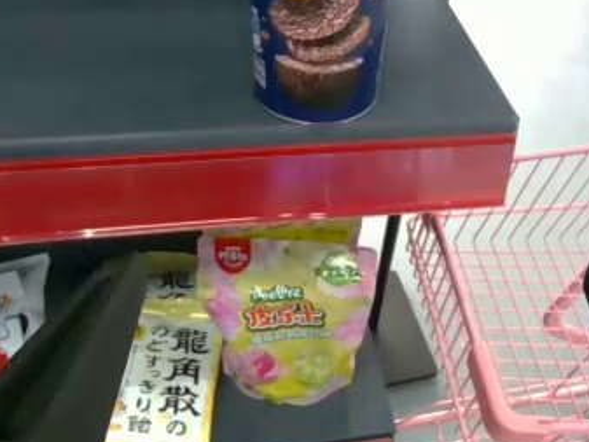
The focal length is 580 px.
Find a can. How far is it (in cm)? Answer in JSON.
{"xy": [317, 14], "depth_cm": 24.6}
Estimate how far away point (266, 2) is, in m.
0.25
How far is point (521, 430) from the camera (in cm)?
43.4
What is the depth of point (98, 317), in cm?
10.3
